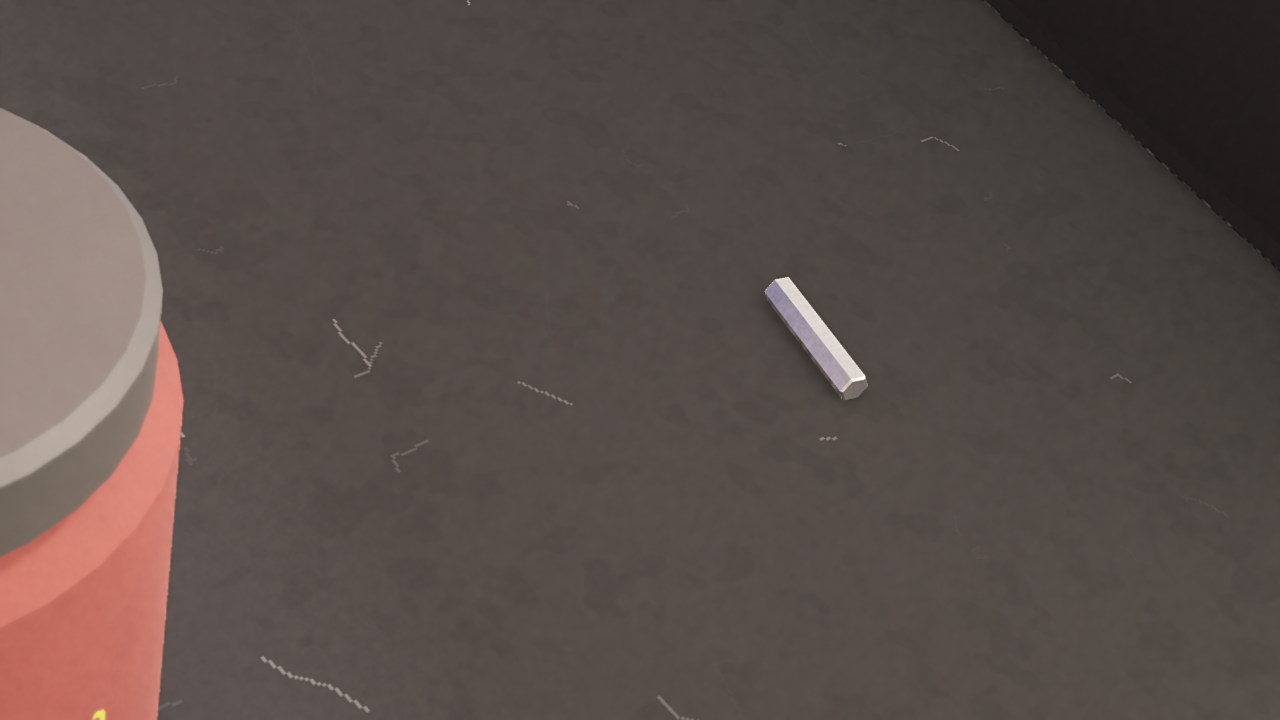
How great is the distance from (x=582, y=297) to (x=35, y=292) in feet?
0.641

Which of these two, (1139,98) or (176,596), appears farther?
(1139,98)

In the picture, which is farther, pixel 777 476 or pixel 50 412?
pixel 777 476

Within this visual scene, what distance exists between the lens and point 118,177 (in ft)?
1.338

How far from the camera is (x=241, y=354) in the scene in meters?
0.377

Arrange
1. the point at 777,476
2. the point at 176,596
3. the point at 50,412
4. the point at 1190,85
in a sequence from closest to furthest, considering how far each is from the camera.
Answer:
the point at 50,412
the point at 176,596
the point at 777,476
the point at 1190,85

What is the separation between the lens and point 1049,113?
1.657ft

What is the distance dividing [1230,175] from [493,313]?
0.190 metres

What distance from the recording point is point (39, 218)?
23.4 cm

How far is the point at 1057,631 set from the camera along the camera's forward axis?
14.53 inches

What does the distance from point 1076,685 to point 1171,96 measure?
18.0 cm

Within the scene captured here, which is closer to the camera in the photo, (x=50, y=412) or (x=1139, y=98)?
(x=50, y=412)

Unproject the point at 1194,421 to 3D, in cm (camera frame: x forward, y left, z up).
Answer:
(42.4, -12.0, -1.3)

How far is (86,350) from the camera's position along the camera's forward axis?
0.219m

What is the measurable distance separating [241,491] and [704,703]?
0.091 metres

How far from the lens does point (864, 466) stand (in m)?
0.391

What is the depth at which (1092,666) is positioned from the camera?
14.35 inches

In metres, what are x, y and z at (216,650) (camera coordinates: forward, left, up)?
(0.325, 0.070, -0.048)

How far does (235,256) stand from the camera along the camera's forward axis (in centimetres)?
39.7

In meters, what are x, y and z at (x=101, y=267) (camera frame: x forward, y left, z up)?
(0.230, 0.063, 0.011)

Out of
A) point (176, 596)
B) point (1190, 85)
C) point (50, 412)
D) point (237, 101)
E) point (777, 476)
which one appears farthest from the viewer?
point (1190, 85)
